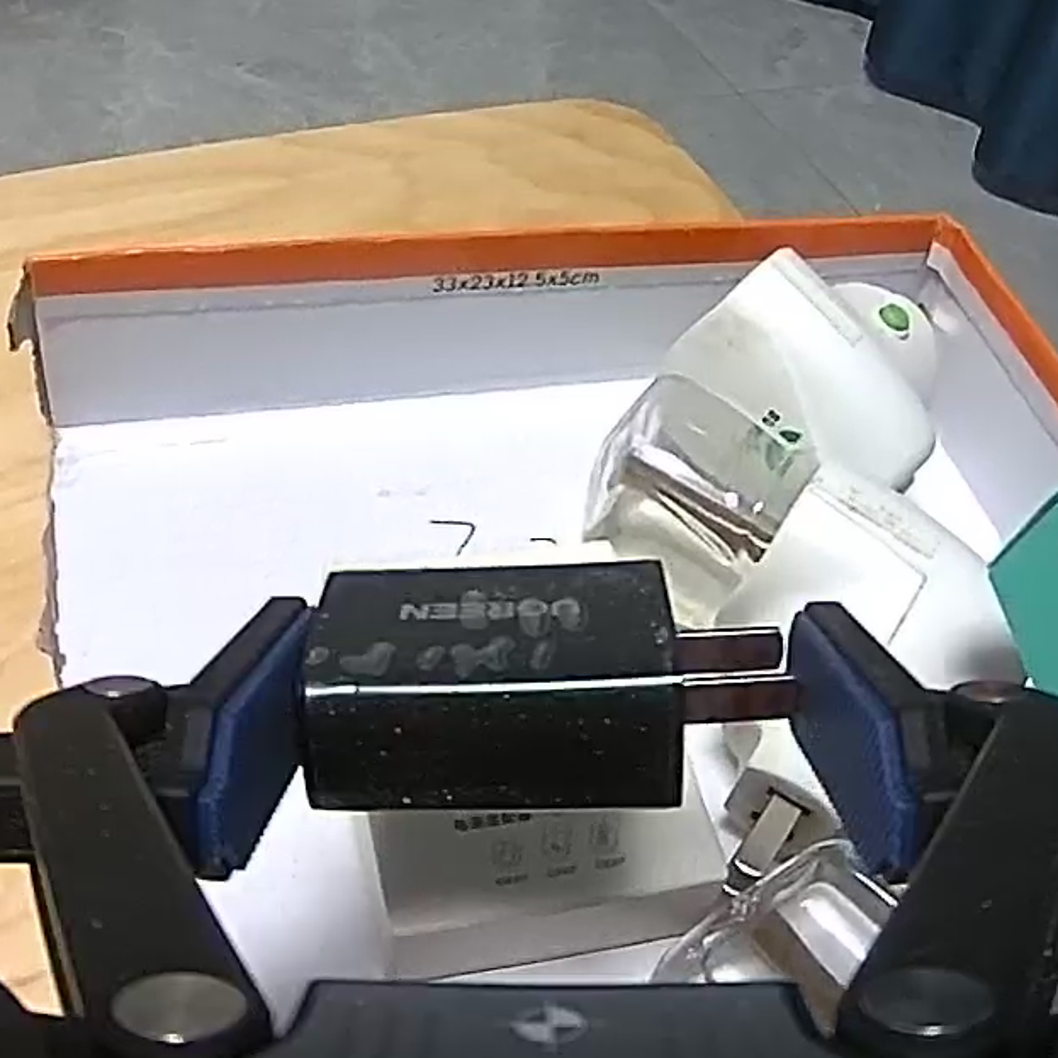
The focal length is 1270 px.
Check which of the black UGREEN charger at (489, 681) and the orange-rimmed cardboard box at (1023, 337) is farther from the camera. The orange-rimmed cardboard box is farther.
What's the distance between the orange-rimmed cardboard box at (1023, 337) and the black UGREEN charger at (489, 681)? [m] My estimate is 0.20m.
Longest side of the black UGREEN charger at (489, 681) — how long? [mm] close to 52mm
